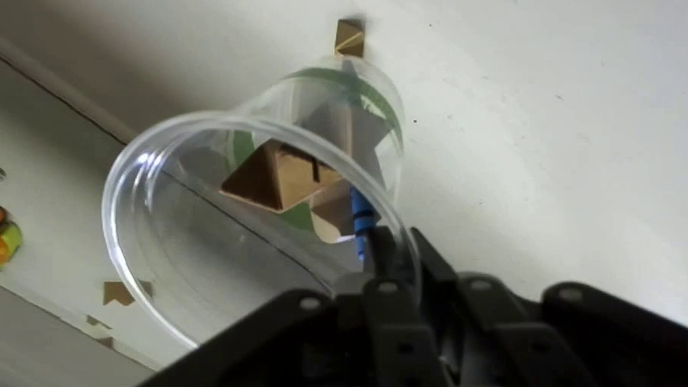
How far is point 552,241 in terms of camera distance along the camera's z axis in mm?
551

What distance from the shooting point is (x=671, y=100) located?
44.4cm

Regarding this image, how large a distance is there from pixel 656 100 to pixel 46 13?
0.498 m

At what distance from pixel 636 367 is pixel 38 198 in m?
0.637

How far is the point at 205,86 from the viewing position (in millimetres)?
486

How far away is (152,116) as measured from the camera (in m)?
0.515

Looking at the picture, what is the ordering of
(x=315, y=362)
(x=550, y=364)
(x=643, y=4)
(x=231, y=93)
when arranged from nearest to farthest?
(x=550, y=364), (x=315, y=362), (x=643, y=4), (x=231, y=93)

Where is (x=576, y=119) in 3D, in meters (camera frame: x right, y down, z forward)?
(0.185, -0.060, 0.464)

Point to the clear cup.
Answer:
(259, 126)

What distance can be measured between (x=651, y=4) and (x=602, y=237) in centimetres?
22.1

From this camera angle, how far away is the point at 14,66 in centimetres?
49.8

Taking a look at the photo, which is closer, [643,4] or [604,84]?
[643,4]

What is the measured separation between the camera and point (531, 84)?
1.475 feet

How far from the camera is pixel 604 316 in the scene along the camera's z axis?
11.8 centimetres

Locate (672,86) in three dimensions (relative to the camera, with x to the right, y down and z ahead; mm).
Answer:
(243, -80, 437)

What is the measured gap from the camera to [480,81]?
1.489 feet

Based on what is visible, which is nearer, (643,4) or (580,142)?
(643,4)

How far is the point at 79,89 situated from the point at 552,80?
16.21 inches
